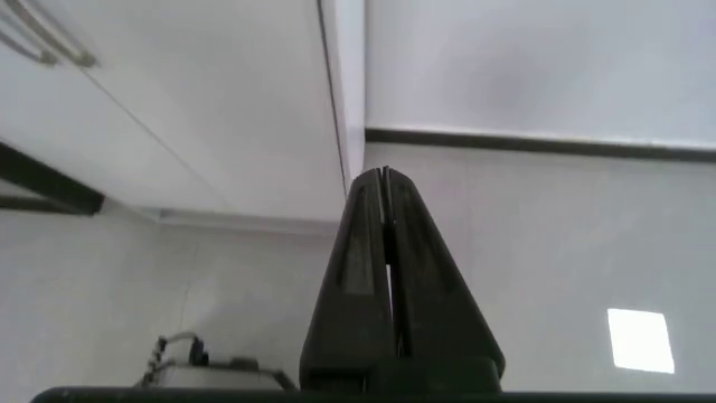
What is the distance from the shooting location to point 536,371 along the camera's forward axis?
913 mm

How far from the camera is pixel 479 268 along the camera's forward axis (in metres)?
1.00

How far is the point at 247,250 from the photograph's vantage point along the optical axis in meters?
1.03

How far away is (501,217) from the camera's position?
1.04 metres

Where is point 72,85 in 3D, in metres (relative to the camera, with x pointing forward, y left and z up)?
(0.463, 0.363, 0.147)

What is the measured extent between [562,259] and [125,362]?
1201 millimetres

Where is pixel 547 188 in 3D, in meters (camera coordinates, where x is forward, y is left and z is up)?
(1.055, -0.553, 0.036)

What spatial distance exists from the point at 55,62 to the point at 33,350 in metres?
0.93

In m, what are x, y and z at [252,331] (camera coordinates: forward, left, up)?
(0.971, 0.278, -0.349)

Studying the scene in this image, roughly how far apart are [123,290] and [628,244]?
1.40 metres

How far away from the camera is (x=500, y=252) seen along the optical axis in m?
1.01

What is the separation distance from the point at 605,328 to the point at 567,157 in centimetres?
47.9

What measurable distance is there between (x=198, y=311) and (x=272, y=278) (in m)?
0.22

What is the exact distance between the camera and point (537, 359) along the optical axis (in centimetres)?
91.9

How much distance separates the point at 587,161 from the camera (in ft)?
3.50

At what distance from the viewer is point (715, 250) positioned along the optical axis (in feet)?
3.24

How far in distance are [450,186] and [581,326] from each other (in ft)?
1.63

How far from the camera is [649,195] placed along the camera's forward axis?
3.407 feet
